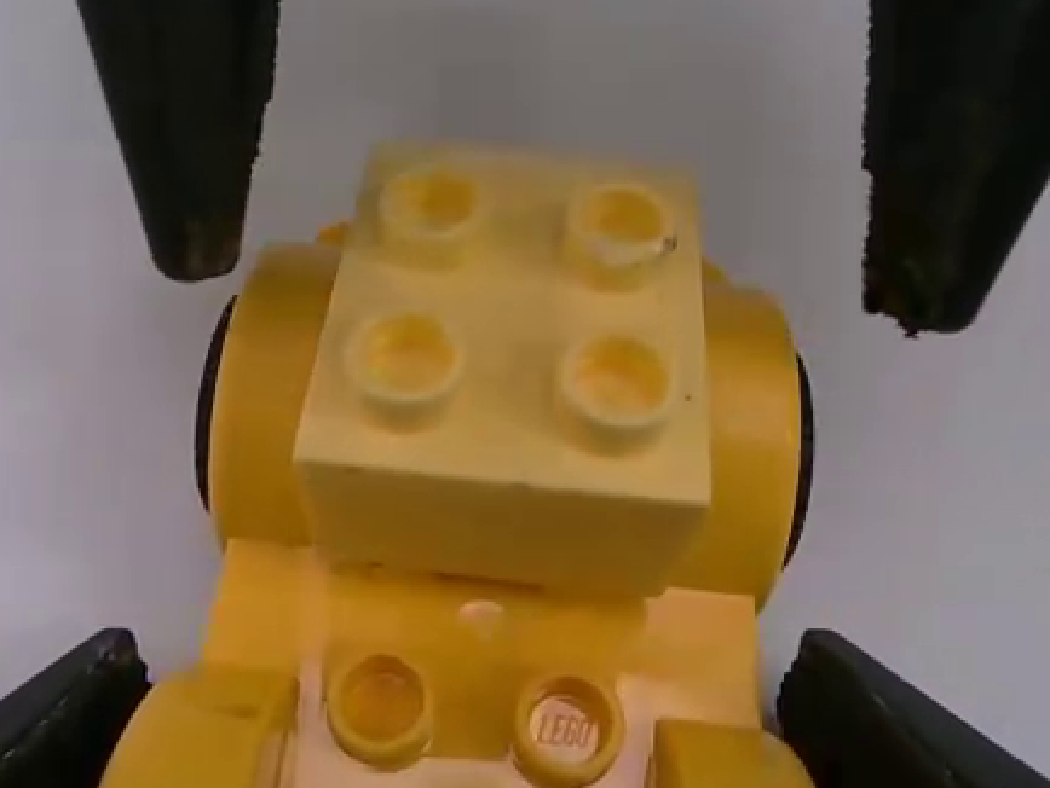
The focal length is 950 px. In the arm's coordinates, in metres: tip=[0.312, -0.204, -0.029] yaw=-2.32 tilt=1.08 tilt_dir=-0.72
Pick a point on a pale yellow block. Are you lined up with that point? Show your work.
Pale yellow block: pixel (502, 383)
Spot straight below the gripper: (460, 684)
Gap right in the picture ≈ 0.005 m
Gap up in the picture ≈ 0.015 m
Picture right, in the arm's axes = (cos(yaw), sin(yaw)) = (cos(-2.32), sin(-2.32)) = (-0.681, -0.732)
Picture up, in the arm's axes = (-sin(yaw), cos(yaw)) = (0.732, -0.681)
Move = gap right × picture right + gap up × picture up = 0.005 × (-0.681, -0.732) + 0.015 × (0.732, -0.681) = (0.008, -0.014) m
Goal = tip + move = (0.312, -0.204) + (0.008, -0.014) = (0.320, -0.218) m
Length of the move = √(0.008² + (-0.014)²) = 0.016 m
Lined up (within 0.02 m)? 0.016 < 0.02, so yes
